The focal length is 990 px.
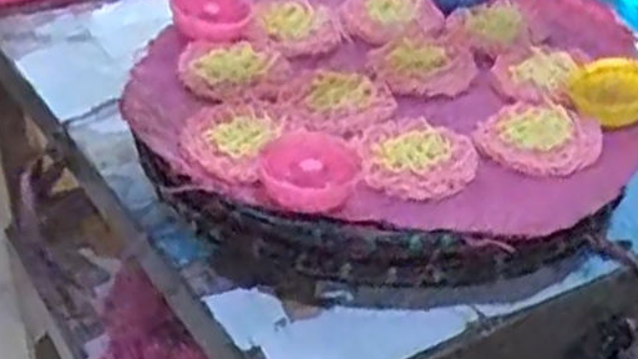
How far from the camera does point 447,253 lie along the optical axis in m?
0.574

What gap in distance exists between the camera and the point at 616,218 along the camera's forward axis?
686 mm

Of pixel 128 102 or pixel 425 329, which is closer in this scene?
pixel 425 329

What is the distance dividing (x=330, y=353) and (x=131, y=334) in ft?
1.253

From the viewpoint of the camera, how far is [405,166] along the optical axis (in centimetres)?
60.5

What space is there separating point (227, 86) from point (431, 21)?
0.189 m

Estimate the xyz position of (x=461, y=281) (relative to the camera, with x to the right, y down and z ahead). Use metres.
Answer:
(0.088, 0.063, 0.602)

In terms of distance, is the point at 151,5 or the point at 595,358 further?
the point at 151,5

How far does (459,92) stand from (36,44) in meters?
0.405

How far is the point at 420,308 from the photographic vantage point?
600mm

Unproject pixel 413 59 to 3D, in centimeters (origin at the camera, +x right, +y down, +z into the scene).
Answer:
(6.9, -8.8, 72.1)

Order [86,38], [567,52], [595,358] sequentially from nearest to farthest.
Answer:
1. [595,358]
2. [567,52]
3. [86,38]

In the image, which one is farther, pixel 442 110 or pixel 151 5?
pixel 151 5

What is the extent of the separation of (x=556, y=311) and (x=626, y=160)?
0.107m

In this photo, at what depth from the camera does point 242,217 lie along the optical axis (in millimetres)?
580

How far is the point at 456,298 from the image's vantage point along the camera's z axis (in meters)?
0.605

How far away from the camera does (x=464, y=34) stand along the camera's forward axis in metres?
0.756

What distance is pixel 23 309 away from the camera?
1.188 meters

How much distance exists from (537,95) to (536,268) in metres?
0.122

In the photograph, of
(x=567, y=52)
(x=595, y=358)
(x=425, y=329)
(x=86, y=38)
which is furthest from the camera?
(x=86, y=38)

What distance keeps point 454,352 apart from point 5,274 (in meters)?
0.701

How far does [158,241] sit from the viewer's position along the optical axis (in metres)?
0.665

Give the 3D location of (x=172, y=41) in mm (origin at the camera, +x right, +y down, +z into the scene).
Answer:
(-110, -104, 757)
